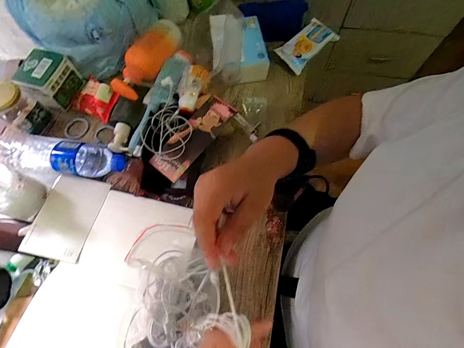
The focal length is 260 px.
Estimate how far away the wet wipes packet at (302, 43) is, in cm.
59.2
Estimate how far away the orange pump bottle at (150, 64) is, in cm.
54.1
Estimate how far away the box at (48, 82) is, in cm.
54.6
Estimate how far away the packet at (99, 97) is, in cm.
54.4
